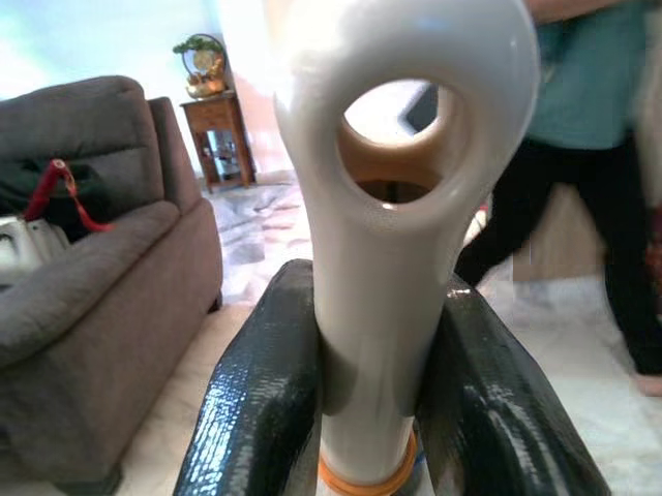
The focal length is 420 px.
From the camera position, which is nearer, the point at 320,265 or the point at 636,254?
the point at 320,265

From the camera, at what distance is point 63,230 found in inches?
46.43

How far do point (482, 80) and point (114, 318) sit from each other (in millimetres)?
1061

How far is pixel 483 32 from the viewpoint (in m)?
0.061

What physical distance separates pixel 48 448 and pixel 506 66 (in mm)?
1183

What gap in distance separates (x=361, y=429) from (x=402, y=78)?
0.210ft

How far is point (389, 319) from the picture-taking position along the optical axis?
0.205 ft

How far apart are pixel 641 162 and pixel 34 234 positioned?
58.92 inches

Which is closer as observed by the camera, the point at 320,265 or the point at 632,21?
the point at 320,265

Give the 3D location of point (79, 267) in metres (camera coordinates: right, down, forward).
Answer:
(-0.565, 0.052, 0.938)

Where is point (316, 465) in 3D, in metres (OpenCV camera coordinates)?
(-0.003, 0.033, 0.062)

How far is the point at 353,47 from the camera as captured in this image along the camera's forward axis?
63mm

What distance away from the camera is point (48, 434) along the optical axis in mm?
904

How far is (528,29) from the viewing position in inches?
2.53

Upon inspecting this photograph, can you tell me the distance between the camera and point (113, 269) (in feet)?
3.216

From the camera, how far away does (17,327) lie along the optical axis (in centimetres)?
80.3

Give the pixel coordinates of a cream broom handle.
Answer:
(398, 197)
